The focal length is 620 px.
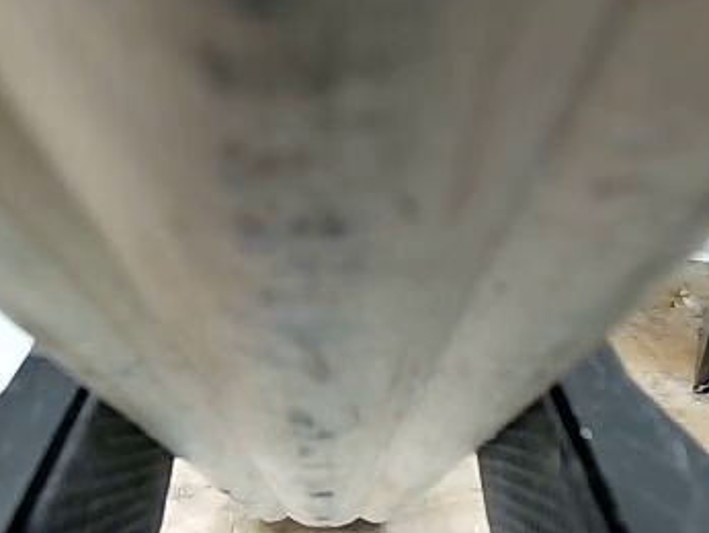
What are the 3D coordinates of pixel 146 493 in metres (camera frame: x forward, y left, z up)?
(0.074, 0.025, -0.027)

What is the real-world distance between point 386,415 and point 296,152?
0.038 metres

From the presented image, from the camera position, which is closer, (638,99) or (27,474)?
(638,99)

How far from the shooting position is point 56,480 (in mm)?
58

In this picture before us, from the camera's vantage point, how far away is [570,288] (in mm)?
48

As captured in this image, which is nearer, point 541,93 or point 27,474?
point 541,93

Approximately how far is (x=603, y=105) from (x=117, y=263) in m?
0.034

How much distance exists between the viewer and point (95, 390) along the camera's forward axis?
0.207ft

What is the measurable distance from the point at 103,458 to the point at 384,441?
31 millimetres

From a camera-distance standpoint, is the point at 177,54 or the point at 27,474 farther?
the point at 27,474

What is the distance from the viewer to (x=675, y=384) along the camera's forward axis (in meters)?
0.229

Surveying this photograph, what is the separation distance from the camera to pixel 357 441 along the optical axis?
0.233ft

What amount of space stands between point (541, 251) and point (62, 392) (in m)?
0.049

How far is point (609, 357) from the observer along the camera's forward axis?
6.9 cm

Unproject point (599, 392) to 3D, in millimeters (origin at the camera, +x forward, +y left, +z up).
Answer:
(65, -25, -13)

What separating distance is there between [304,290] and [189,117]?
0.055ft

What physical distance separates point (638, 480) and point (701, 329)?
0.227m

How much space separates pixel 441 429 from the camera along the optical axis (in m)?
0.071

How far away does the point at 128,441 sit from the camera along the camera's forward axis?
0.227 ft

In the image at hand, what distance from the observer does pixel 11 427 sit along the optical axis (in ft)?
0.198

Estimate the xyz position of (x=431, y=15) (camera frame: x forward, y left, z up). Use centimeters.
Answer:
(3.0, -0.4, 1.2)
